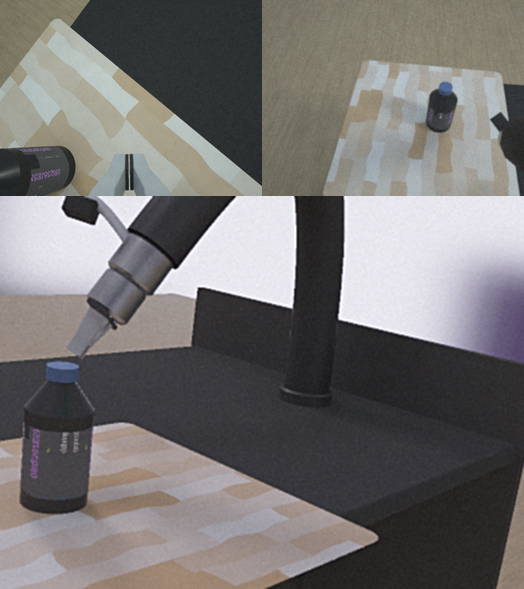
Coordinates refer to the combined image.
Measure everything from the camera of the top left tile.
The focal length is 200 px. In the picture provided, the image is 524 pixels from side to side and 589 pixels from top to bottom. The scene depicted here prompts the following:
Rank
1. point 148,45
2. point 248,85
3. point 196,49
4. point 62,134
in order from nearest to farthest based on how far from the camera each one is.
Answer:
point 248,85 → point 196,49 → point 148,45 → point 62,134

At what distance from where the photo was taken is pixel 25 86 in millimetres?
363

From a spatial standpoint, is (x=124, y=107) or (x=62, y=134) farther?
(x=62, y=134)

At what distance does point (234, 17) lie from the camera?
25.9cm

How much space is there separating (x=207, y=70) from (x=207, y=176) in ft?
0.433

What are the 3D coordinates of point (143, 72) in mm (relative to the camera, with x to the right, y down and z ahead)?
(18, -37, 288)

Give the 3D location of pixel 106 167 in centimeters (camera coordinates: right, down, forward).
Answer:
(-3.5, 9.9, 27.9)

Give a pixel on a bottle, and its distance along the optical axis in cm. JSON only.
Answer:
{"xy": [35, 170], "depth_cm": 22.7}

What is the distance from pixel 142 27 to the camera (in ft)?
0.995

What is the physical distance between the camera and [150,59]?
11.36 inches

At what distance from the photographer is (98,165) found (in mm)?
284

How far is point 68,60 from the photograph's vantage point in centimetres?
34.0

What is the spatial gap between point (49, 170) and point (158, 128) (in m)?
0.148

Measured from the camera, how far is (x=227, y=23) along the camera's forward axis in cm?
26.1

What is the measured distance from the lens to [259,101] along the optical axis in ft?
0.758

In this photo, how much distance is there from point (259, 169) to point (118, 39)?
0.843 ft

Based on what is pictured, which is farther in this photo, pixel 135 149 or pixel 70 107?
pixel 70 107

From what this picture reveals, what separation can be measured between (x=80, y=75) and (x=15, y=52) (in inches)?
47.87
